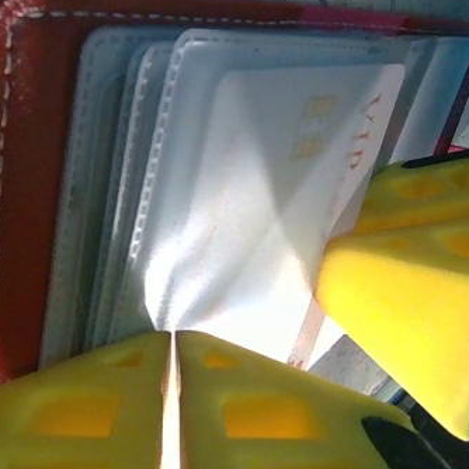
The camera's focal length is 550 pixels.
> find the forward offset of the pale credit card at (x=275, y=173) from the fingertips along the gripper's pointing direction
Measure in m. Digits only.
0.015
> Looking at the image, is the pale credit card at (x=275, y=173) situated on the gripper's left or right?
right
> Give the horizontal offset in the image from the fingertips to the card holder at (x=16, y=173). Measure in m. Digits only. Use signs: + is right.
-0.018
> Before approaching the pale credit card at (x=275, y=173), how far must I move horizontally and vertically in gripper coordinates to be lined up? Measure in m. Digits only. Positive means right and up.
0.018, 0.028
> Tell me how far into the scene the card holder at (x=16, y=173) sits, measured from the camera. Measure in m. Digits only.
0.065
